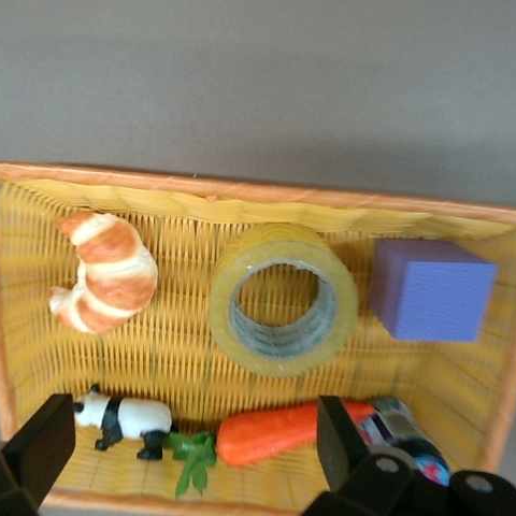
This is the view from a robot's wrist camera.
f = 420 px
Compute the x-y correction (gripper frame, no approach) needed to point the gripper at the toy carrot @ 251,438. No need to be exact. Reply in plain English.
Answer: To line the gripper up with the toy carrot @ 251,438 in its own frame, it should move 4 centimeters to the right and 11 centimeters down.
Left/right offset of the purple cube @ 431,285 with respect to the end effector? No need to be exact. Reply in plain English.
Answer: The side offset from the fingertips to the purple cube @ 431,285 works out to 16 centimeters to the right.
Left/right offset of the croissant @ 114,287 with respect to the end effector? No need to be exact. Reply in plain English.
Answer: The side offset from the fingertips to the croissant @ 114,287 works out to 7 centimeters to the left.
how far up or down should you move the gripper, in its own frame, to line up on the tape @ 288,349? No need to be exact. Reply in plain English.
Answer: The gripper's vertical error to the tape @ 288,349, expressed in its own frame, is 2 centimeters down.
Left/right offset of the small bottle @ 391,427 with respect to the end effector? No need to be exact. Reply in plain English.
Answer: The side offset from the fingertips to the small bottle @ 391,427 works out to 15 centimeters to the right.
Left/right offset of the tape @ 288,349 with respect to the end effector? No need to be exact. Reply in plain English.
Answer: The side offset from the fingertips to the tape @ 288,349 works out to 6 centimeters to the right.
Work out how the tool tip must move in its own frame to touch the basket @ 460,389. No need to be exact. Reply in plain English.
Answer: In the end effector's frame, the offset from the fingertips to the basket @ 460,389 is 21 centimeters to the right, 6 centimeters down and 18 centimeters forward.
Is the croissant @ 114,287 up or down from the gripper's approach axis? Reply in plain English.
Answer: For pointing at the croissant @ 114,287, the required vertical shift in the gripper's frame is up.
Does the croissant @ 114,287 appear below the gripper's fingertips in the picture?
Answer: No.
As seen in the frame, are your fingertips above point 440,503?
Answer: Yes.
